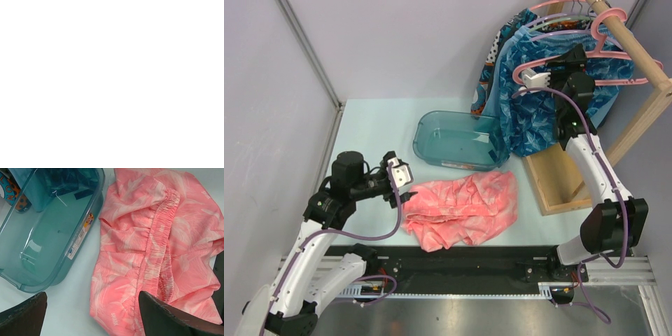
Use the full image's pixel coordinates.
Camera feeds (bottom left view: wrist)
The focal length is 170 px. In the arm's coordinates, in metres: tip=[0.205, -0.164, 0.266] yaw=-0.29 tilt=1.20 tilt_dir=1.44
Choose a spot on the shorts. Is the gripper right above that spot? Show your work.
Shorts: at (159, 243)
Going straight down, the gripper lands at: (134, 312)
Gap right in the image ~ 0.059 m
Gap up in the image ~ 0.141 m
Image right, in the arm's axes = (cos(yaw), sin(yaw)) = (cos(-0.29), sin(-0.29)) = (0.958, -0.286)
Image up, in the arm's axes = (-sin(yaw), cos(yaw)) = (0.286, 0.958)
Move = gap right * image right + gap up * image up = 0.059 * (0.958, -0.286) + 0.141 * (0.286, 0.958) = (0.097, 0.118) m
Goal = tip + move = (0.205, -0.164) + (0.097, 0.118) = (0.302, -0.046) m
Length of the move = sqrt(0.097**2 + 0.118**2) = 0.153 m
Lined up (within 0.02 m)? 0.153 >= 0.02, so no
